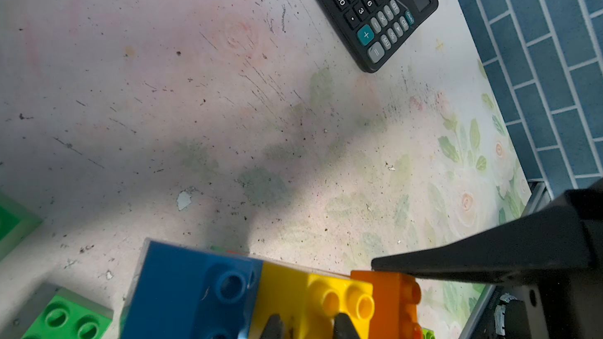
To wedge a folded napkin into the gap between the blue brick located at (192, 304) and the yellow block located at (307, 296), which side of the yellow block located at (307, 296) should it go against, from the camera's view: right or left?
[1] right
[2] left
[2]

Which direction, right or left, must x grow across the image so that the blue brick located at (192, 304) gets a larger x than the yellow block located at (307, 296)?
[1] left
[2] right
[1]

